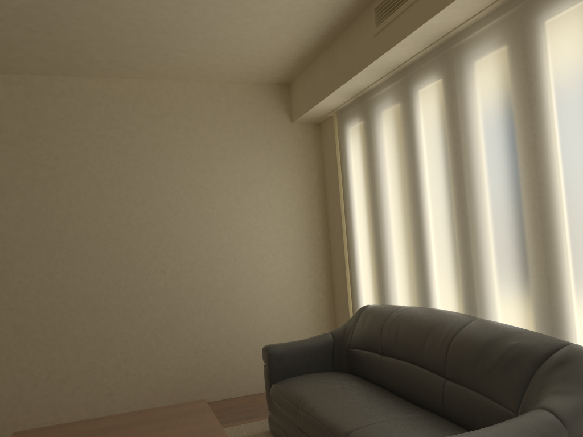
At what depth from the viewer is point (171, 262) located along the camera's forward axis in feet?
15.1

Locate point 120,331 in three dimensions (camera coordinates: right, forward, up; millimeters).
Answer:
(-1498, 4422, -990)

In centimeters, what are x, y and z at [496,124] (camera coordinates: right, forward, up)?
(114, 281, 52)

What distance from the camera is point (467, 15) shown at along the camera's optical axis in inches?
112

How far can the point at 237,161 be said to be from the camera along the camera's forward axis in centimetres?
488

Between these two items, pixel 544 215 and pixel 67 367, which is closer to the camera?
pixel 544 215

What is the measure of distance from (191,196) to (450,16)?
2.77m

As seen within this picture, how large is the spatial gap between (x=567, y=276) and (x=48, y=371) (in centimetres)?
393

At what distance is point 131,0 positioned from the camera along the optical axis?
3.20m

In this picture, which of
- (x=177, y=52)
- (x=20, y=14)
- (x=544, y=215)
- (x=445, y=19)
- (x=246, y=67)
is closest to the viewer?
(x=544, y=215)

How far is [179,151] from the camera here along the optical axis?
4.70 m

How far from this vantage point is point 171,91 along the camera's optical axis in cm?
472

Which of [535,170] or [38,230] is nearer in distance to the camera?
[535,170]

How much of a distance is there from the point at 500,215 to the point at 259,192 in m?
2.59

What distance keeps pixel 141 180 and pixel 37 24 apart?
5.07 ft

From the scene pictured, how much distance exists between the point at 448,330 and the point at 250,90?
3.17 m

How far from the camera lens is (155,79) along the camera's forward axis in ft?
15.3

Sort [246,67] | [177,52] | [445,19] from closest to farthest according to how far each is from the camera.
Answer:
[445,19] → [177,52] → [246,67]

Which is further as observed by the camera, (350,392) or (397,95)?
(397,95)

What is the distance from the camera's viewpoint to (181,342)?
4587 mm

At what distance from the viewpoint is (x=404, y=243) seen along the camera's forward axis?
3.76m

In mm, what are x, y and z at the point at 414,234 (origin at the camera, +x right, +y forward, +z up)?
(883, 3635, -113)

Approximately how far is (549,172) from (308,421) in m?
1.86
